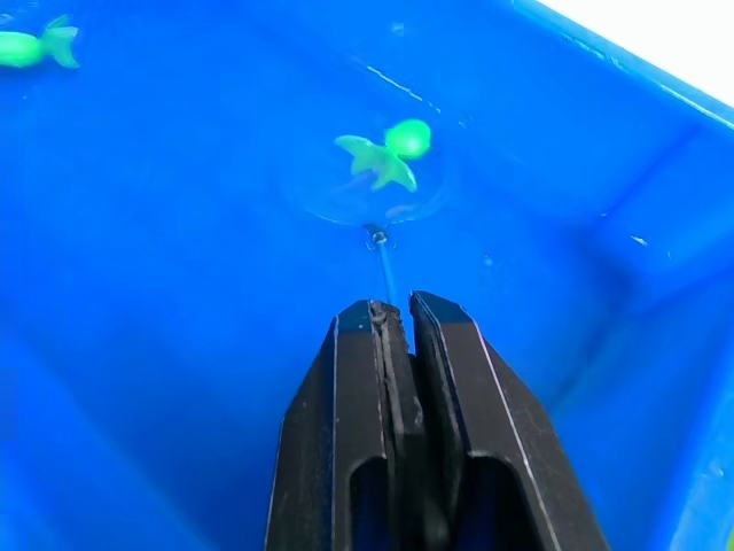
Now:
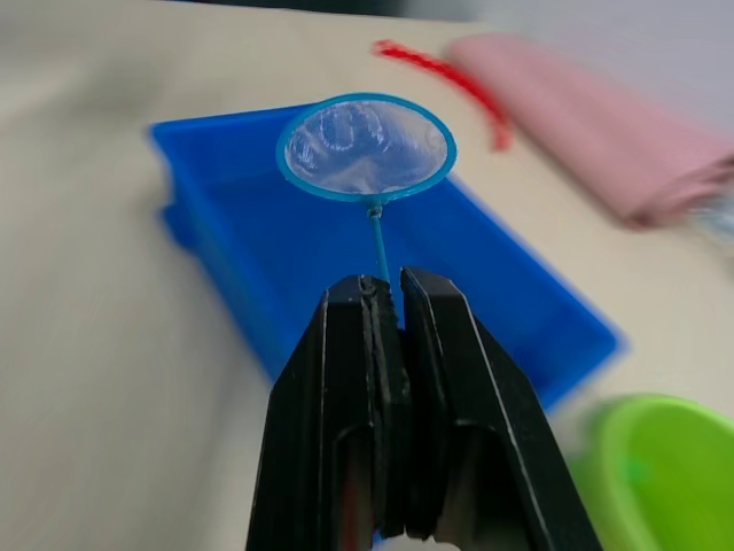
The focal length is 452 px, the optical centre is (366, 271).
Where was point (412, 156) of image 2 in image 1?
out of view
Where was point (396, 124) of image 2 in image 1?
out of view
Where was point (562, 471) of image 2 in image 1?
on the gripper
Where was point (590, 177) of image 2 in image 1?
out of view
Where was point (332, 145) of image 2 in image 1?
out of view
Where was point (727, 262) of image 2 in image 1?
out of view
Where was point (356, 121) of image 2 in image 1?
out of view
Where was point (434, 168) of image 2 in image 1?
out of view
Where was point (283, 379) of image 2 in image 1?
on the gripper
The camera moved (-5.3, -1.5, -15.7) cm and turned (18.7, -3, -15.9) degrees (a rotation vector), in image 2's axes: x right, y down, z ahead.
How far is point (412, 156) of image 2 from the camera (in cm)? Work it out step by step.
Match in image 1: out of view, so can't triangulate
Depth ~ 18.8 cm
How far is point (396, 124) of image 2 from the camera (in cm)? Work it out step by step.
Match in image 1: out of view, so can't triangulate
Depth ~ 19.5 cm
